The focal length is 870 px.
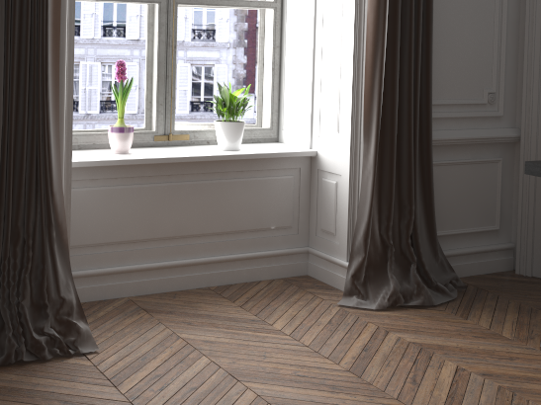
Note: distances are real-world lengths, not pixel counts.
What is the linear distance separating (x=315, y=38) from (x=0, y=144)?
6.34 feet

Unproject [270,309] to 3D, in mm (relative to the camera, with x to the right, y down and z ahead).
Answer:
(-4, 503, 4303)

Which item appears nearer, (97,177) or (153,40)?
(97,177)

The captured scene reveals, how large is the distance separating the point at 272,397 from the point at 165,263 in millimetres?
1340

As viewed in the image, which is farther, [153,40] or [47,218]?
[153,40]

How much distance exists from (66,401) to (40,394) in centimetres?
12

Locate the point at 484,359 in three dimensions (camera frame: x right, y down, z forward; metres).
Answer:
(0.87, 0.63, 3.79)

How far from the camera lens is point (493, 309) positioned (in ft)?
14.6

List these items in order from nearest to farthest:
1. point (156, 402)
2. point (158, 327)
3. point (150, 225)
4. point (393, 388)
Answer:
point (156, 402)
point (393, 388)
point (158, 327)
point (150, 225)

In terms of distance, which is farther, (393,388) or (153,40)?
(153,40)

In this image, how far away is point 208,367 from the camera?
3546 mm

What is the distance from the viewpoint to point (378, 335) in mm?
4014

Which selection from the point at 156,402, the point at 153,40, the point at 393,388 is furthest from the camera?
the point at 153,40

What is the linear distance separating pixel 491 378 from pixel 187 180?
1.74 meters

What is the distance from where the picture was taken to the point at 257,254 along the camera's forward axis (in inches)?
187

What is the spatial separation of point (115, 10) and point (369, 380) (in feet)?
15.8

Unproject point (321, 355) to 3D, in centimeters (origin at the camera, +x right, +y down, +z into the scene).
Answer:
(21, 62, 375)

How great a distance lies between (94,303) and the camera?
4266mm

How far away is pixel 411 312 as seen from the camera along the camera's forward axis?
172 inches

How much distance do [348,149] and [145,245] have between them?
44.8 inches

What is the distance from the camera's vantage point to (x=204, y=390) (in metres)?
3.33

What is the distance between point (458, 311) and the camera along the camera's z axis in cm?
440

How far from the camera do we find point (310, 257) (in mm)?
4905
